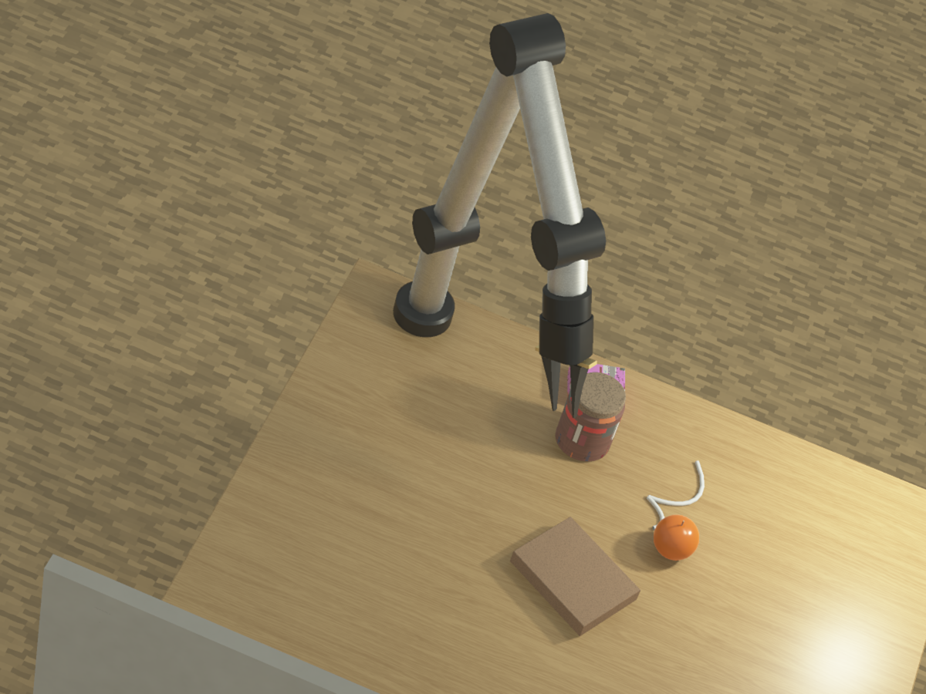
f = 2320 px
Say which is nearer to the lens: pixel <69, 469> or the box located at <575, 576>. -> the box located at <575, 576>
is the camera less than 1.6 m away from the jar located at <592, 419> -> no
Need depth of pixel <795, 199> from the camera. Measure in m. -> 4.64 m
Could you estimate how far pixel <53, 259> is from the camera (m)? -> 4.17 m
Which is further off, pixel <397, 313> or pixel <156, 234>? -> pixel <156, 234>
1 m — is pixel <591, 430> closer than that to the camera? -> no
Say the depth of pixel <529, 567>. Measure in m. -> 3.12 m
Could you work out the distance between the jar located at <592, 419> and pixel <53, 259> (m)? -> 1.35 m
